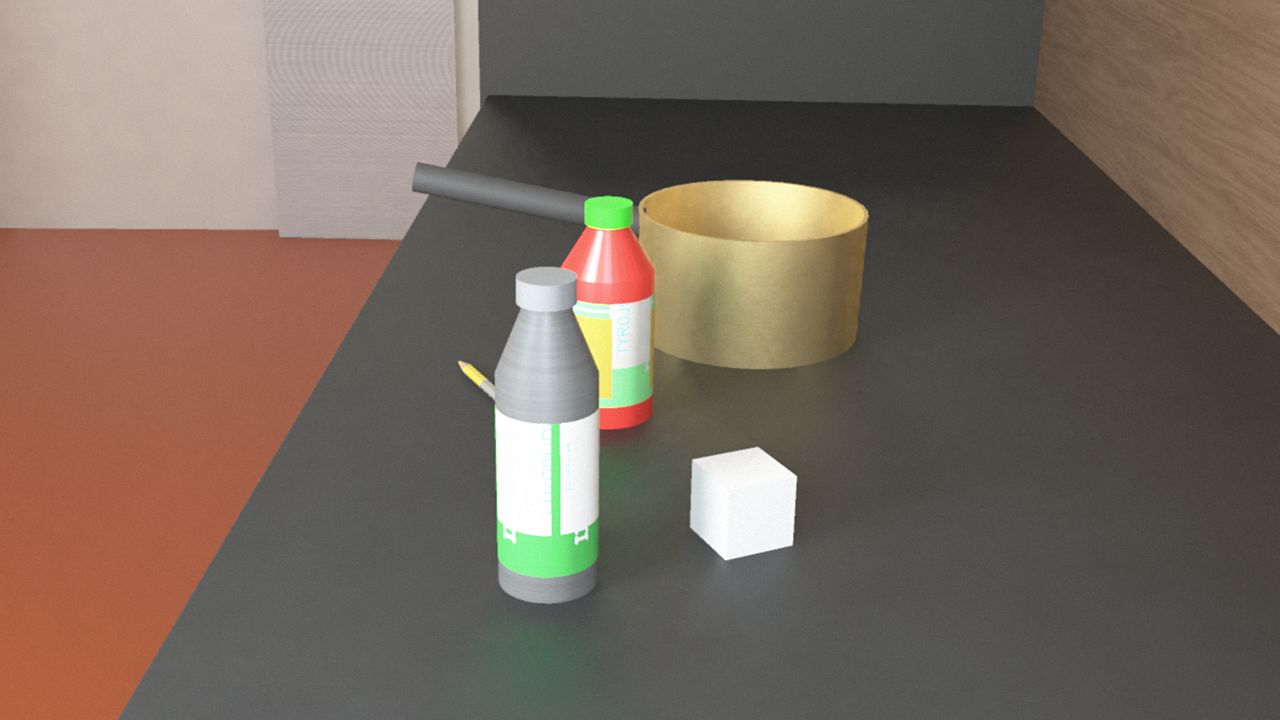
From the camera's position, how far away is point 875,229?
1419 millimetres

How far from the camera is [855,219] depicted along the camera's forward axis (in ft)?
3.753

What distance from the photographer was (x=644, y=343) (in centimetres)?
96.7

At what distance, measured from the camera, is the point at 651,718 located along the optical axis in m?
0.677

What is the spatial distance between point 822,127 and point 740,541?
109.6 centimetres

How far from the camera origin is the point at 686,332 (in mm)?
1087

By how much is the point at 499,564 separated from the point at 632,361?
0.221 meters

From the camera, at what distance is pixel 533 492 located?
0.748m

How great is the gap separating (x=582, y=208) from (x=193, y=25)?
2.675 metres

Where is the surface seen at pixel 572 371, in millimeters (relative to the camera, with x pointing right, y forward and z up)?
(-33, 732, -6)

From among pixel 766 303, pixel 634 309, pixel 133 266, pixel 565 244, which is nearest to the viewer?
pixel 634 309

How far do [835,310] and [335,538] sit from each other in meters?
0.422

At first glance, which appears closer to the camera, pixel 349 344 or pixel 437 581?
pixel 437 581

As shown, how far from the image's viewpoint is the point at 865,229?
43.30 inches

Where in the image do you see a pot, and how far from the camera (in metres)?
[722, 277], 1.057 metres

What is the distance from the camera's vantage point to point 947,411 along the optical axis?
1.013 m

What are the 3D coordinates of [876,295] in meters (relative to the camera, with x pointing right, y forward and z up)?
(0.193, 1.238, 0.053)

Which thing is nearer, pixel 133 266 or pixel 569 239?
pixel 569 239
